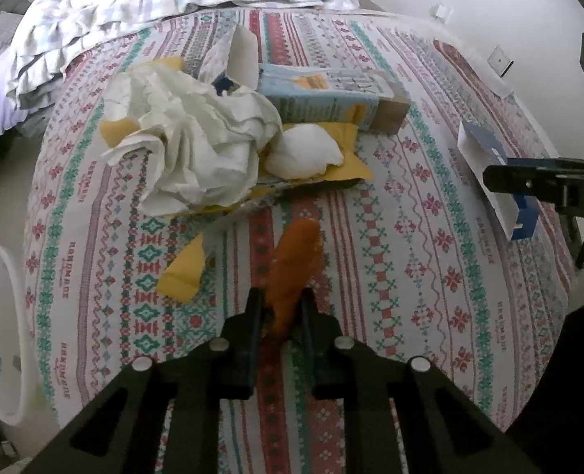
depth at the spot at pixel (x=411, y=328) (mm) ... 132
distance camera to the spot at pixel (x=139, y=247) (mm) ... 133
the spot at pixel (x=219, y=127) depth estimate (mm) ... 103
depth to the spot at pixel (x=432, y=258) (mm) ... 150
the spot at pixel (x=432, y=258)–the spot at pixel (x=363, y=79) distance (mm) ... 138
